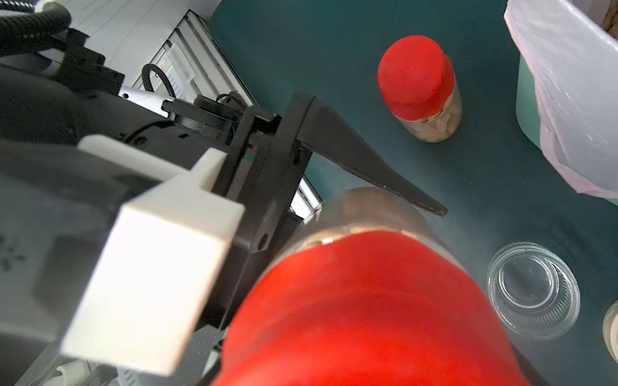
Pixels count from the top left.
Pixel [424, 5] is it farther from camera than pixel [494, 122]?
Yes.
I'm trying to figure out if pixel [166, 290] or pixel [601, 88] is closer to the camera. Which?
Pixel [166, 290].
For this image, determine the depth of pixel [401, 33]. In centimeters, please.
41.0 centimeters.
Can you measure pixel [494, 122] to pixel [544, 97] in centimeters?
21.1 centimeters.
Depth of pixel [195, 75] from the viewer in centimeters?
60.4 centimeters.
